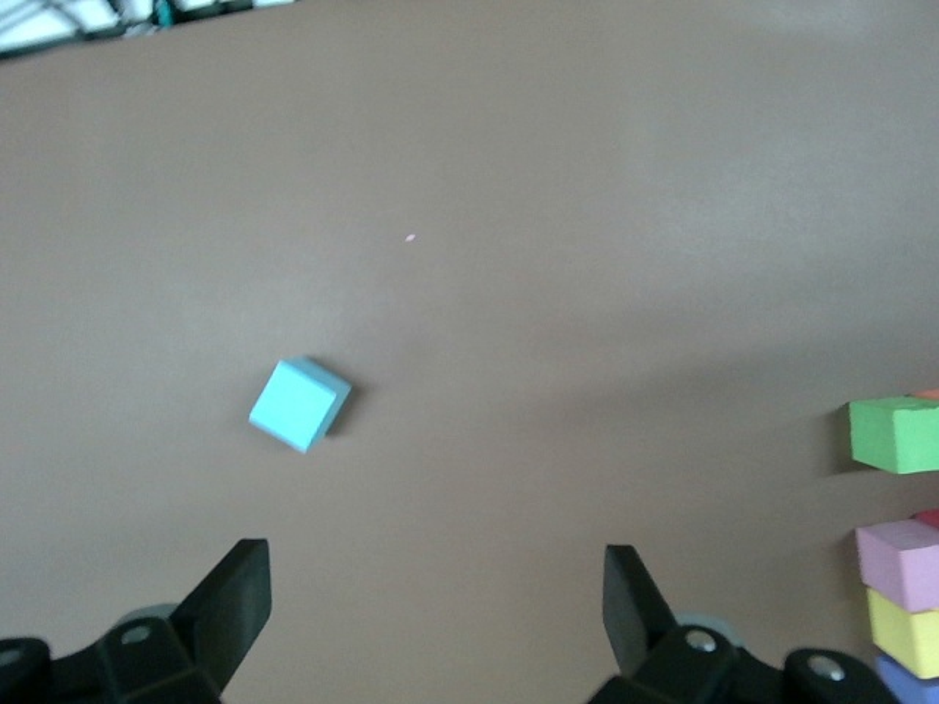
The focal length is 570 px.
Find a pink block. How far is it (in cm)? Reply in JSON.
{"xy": [898, 550], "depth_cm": 52.3}
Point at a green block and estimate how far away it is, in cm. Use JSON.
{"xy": [895, 431], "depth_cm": 51.1}
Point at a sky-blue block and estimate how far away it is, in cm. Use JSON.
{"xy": [301, 399], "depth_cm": 50.2}
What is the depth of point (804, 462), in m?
0.57
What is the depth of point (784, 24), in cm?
54.1
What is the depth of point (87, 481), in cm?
56.8
